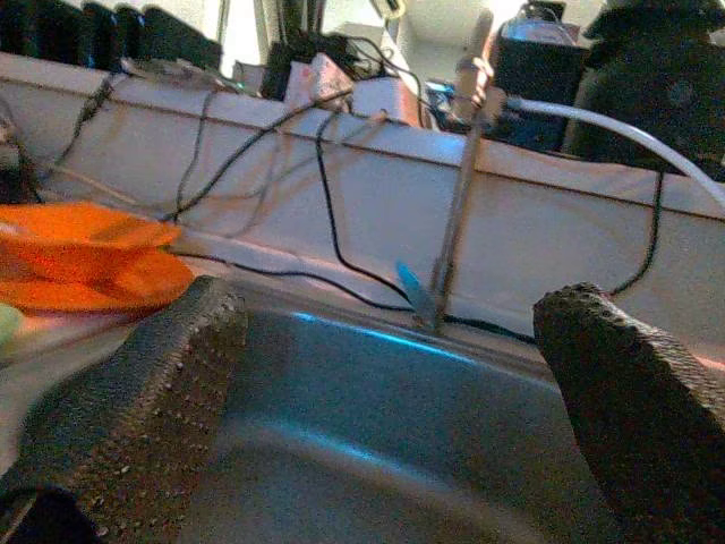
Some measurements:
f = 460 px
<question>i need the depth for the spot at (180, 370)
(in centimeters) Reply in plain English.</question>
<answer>From the viewpoint of this photo, the spot at (180, 370) is 6.6 centimeters away.</answer>
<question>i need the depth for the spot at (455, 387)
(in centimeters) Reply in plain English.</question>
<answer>From the viewpoint of this photo, the spot at (455, 387) is 50.0 centimeters away.</answer>
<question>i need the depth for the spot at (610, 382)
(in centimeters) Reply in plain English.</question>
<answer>From the viewpoint of this photo, the spot at (610, 382) is 7.6 centimeters away.</answer>
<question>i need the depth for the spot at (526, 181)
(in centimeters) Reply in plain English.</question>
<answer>From the viewpoint of this photo, the spot at (526, 181) is 51.9 centimeters away.</answer>
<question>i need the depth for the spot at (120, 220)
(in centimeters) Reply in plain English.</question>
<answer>From the viewpoint of this photo, the spot at (120, 220) is 56.3 centimeters away.</answer>
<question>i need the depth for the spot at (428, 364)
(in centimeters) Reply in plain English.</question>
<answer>From the viewpoint of this photo, the spot at (428, 364) is 50.6 centimeters away.</answer>
